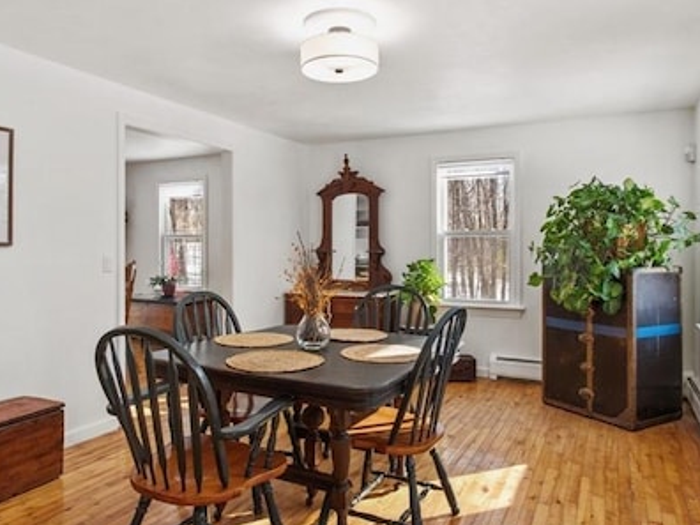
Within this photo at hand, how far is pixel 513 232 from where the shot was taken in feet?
17.2

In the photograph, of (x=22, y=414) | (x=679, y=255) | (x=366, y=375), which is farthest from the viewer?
(x=679, y=255)

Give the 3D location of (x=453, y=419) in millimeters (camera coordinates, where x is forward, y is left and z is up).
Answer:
(4047, -723, -1097)

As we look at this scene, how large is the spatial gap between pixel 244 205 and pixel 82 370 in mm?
2145

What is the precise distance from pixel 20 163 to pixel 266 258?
2.64 meters

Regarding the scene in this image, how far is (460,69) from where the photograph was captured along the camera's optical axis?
139 inches

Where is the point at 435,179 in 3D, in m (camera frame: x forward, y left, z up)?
(5.54, -0.83, 0.81)

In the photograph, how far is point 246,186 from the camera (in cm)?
527

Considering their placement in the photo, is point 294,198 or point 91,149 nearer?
point 91,149

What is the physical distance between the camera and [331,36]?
8.51 ft

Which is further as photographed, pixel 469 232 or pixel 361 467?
pixel 469 232

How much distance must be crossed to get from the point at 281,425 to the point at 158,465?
183 cm

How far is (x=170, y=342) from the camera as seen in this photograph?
1770mm

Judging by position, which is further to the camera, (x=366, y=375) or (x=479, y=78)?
(x=479, y=78)

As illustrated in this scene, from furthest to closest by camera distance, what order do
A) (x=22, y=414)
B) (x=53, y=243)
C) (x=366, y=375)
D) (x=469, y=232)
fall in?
(x=469, y=232), (x=53, y=243), (x=22, y=414), (x=366, y=375)

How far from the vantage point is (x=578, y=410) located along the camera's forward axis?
4080 mm

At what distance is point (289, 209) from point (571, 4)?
12.5 ft

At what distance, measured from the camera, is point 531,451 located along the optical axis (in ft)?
11.2

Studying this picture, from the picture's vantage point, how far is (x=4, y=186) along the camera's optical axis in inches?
123

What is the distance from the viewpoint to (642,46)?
3146mm

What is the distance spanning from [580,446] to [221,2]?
3152mm

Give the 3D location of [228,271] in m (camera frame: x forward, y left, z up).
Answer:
(5.10, 1.08, -0.08)

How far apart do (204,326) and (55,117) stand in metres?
1.54
